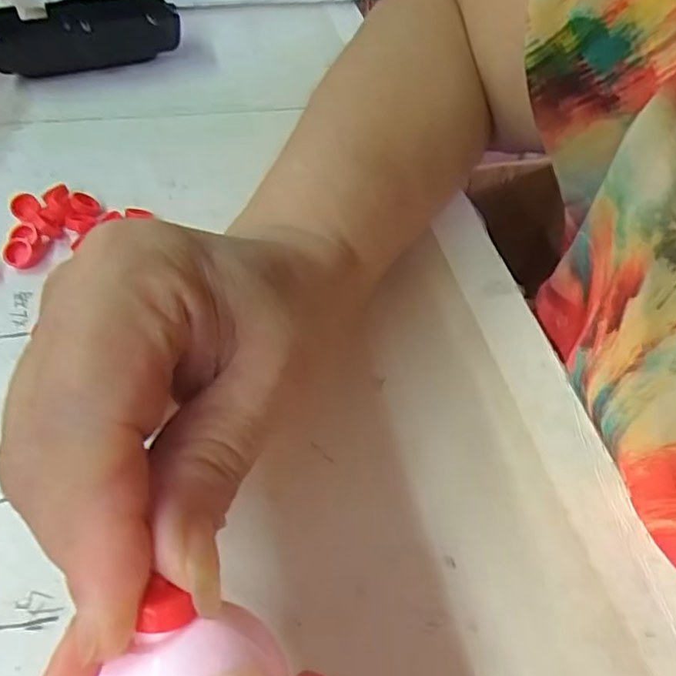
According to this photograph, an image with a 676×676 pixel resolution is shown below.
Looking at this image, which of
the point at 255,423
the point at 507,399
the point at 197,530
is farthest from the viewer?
the point at 507,399

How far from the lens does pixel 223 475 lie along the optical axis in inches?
4.97

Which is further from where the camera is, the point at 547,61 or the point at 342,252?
the point at 547,61

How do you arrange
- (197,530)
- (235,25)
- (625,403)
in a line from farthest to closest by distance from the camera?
(235,25), (625,403), (197,530)

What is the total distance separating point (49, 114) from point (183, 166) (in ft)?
0.30

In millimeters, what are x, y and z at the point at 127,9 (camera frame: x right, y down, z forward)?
(-134, -208, 395)

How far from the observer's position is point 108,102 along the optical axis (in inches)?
14.02

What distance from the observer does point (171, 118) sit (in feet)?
1.13

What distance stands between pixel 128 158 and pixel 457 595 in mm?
264

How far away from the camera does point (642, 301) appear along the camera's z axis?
0.20 meters

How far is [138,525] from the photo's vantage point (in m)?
0.11

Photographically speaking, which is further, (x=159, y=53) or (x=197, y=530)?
(x=159, y=53)

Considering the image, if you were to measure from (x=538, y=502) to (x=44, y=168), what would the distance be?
280 mm

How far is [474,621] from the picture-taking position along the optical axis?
0.17 meters

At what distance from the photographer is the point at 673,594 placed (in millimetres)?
186

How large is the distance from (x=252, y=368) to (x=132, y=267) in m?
0.03

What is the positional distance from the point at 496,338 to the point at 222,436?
154mm

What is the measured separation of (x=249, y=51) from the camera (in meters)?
0.42

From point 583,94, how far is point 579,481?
0.482 feet

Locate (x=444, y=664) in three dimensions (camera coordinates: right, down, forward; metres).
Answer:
(0.030, 0.091, 0.168)

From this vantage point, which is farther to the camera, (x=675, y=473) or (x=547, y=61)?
(x=547, y=61)

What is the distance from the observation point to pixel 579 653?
0.17 m

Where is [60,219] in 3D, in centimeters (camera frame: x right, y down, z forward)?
(-12.6, -5.3, 28.0)
